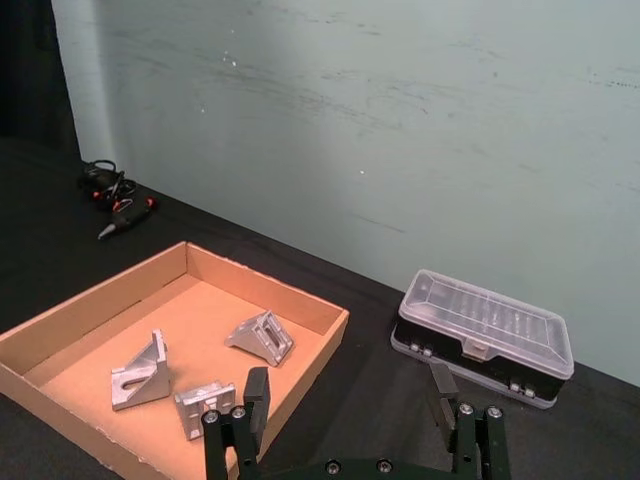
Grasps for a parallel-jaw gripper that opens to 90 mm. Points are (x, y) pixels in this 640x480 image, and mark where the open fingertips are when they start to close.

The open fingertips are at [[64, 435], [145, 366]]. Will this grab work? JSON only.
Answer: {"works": false, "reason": "finger_hits_object"}

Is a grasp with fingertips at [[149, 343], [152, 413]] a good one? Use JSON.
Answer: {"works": true}

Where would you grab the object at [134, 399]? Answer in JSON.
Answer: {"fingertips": [[115, 412], [181, 349]]}

